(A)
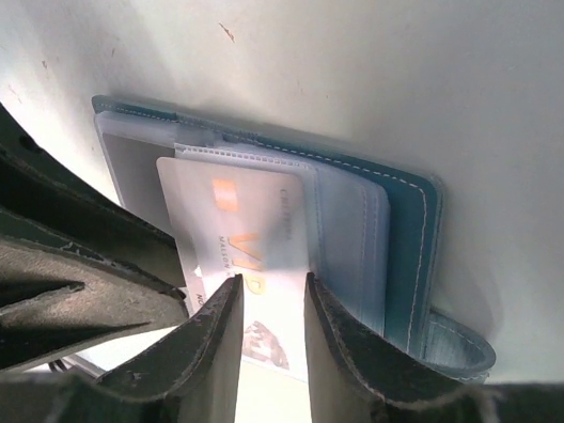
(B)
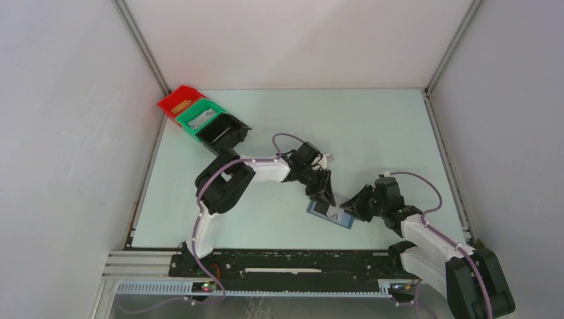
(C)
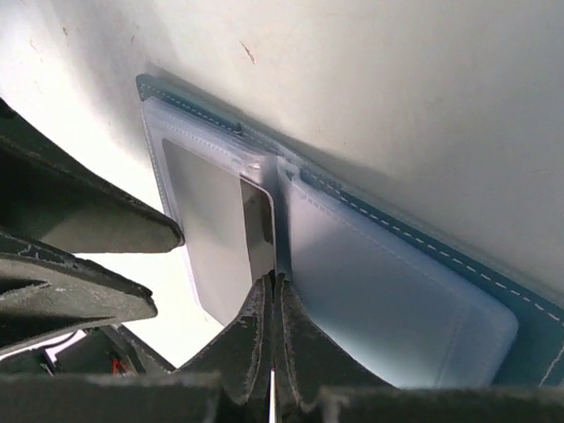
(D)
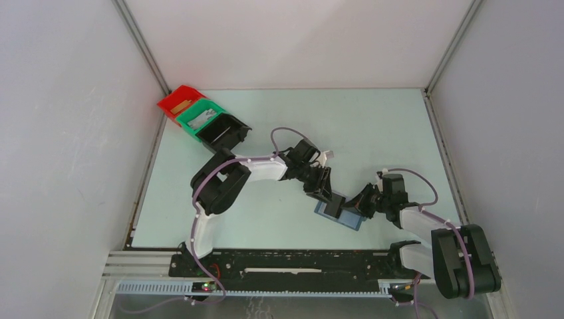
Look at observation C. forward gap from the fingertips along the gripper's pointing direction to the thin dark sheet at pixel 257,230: 1.0cm
